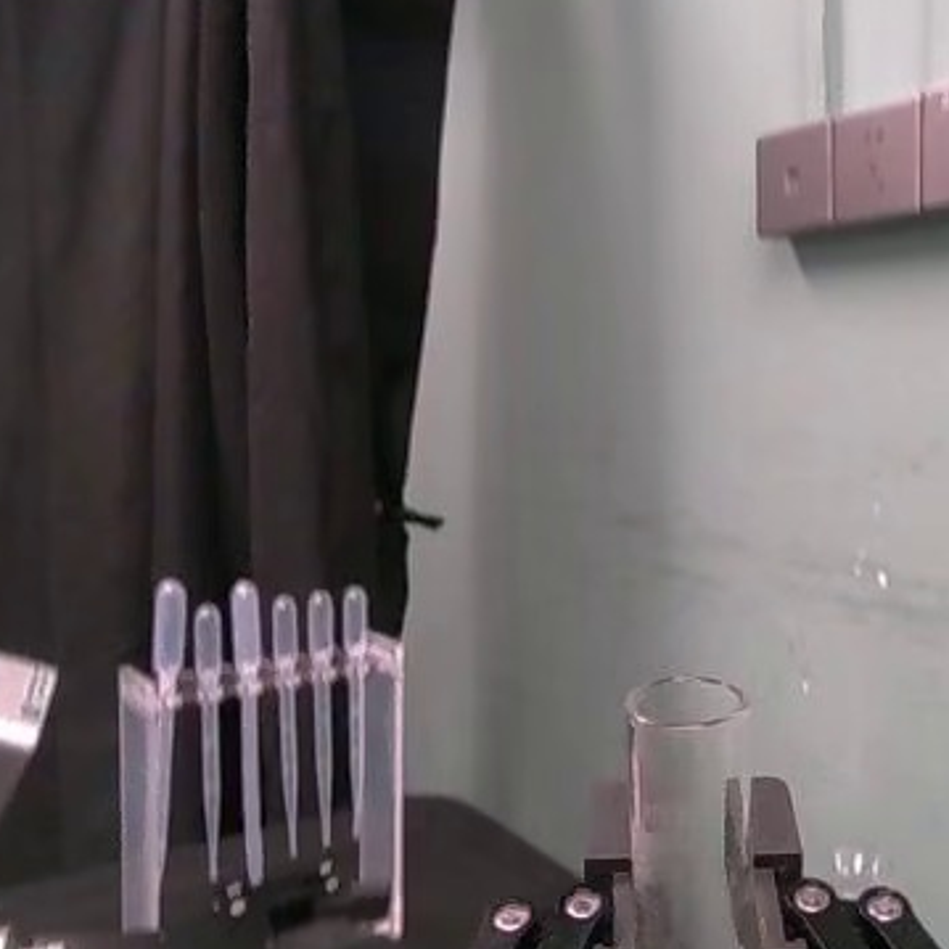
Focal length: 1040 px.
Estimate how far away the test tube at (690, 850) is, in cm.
15.1
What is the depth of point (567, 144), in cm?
120.2
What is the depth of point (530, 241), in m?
1.273
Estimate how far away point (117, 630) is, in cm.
110.2
